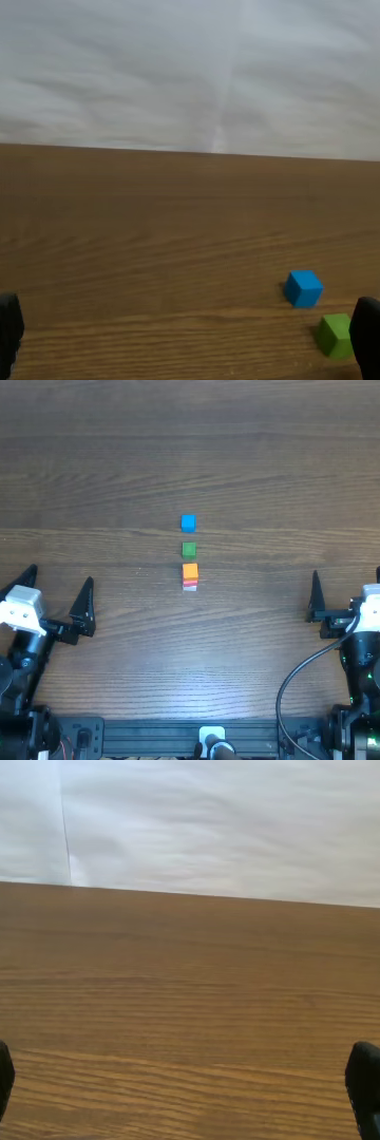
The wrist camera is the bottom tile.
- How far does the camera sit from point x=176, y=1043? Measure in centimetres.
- That's 33.0 centimetres.
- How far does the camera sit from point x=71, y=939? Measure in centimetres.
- That's 47.9 centimetres.
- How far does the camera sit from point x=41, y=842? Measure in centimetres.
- That's 59.7 centimetres.
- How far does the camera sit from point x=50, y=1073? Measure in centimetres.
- That's 29.0 centimetres.
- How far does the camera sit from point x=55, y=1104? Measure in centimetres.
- That's 26.7 centimetres.
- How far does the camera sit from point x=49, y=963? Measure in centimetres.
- That's 42.7 centimetres.
